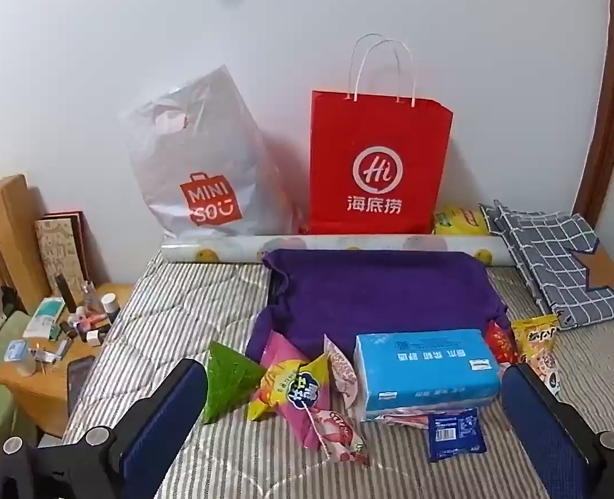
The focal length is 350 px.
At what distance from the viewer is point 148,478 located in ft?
0.220

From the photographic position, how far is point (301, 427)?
0.306m

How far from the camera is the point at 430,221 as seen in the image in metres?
0.611

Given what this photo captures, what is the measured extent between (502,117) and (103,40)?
86.8 cm

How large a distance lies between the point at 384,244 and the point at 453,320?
178 mm

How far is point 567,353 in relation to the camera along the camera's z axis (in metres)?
0.398

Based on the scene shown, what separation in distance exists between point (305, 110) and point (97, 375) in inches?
22.39

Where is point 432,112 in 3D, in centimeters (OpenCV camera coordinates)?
(19.4, -22.1, 50.1)

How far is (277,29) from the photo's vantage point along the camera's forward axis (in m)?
0.558

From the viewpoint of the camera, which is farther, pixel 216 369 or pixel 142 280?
pixel 142 280

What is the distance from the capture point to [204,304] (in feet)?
1.668

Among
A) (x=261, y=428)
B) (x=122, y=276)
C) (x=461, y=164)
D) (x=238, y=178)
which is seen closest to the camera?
(x=261, y=428)

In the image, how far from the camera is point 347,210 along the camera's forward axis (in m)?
0.611

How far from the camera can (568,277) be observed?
1.676 ft

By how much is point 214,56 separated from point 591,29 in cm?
83.5

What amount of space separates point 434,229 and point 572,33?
1.903 feet

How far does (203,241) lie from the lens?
1.897 ft

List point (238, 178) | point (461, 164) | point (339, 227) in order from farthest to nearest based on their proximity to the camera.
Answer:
point (461, 164), point (339, 227), point (238, 178)

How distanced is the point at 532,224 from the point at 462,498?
1.902ft

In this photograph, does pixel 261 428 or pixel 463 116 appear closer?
pixel 261 428

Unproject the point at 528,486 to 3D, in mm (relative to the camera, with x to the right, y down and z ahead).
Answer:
(219, 246, 242)

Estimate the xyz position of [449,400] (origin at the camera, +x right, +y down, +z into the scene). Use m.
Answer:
(0.148, 0.160, 0.323)
